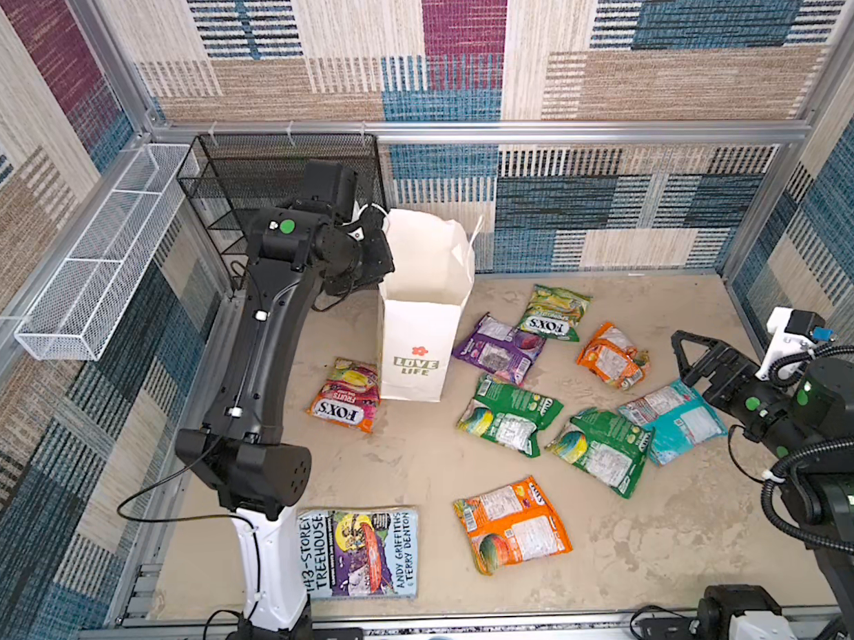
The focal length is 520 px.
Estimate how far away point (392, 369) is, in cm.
87.4
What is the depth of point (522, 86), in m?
0.930
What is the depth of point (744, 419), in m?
0.597
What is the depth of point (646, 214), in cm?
117.4
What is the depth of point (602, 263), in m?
1.280
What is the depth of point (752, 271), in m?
1.203
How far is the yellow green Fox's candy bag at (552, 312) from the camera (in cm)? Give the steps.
True size ≈ 11.7 cm
Edge pixels: (527, 304), (578, 321)
Size in the image = √((578 - 527)² + (321 - 304)²) = 54 px
Distance from the camera = focal length · true size / size in the image = 520 · 11.7 / 54 = 112.7 cm
